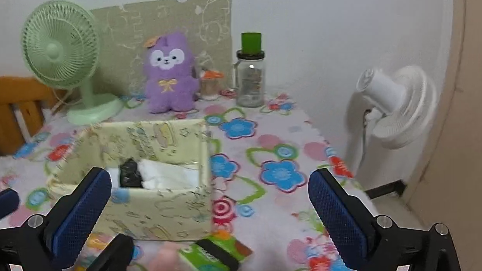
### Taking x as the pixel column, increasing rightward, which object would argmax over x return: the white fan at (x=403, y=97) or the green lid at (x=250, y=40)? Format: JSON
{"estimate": "the white fan"}

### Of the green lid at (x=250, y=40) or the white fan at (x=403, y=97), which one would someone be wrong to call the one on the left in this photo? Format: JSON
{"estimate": "the white fan"}

